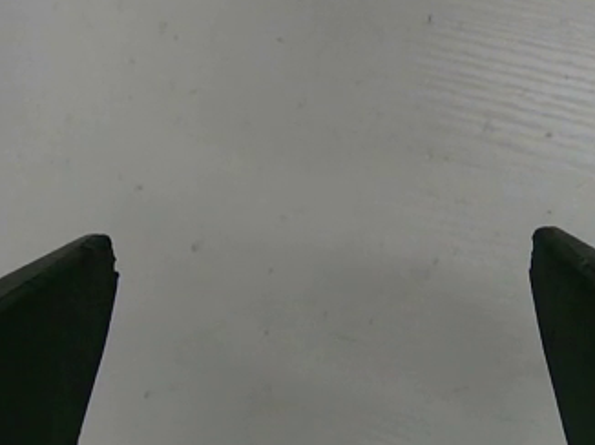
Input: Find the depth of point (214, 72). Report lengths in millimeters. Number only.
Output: 293
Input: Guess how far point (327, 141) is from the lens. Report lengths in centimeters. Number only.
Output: 28.3
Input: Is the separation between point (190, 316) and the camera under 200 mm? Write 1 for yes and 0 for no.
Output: 0
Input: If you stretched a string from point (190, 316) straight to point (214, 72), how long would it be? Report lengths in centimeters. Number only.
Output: 9.9
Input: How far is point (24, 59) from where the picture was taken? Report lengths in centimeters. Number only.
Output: 31.5
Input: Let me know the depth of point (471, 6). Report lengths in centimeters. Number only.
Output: 26.7
